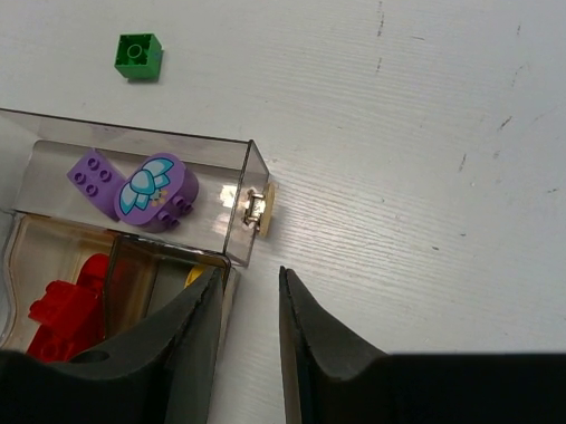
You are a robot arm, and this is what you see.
If the image were displayed upside down on a monitor, which of the green brick at (x=140, y=54) or the purple brick at (x=97, y=180) would a viewer see further down the screen? Answer: the green brick
Listing the small metal latch at (x=259, y=212) and the purple brick at (x=97, y=180) by position from left to right, someone accidentally reversed the order. Which ended up last, the small metal latch at (x=259, y=212) or the purple brick at (x=97, y=180)? Answer: the purple brick
Pushing the purple brick at (x=97, y=180) leftward: does that bring it nearer the image centre? Answer: no
If the camera were level and pointing due south, would the green brick at (x=140, y=54) be toward the east or west? Answer: east
In top-left-origin pixel coordinates, is the y of the purple brick at (x=97, y=180) minus the y of the green brick at (x=140, y=54) negative or positive? Answer: positive
To push the green brick at (x=140, y=54) toward the small metal latch at (x=259, y=212), should I put my hand on the left or right side of the green brick at (x=140, y=54), as seen from the camera? Answer: left
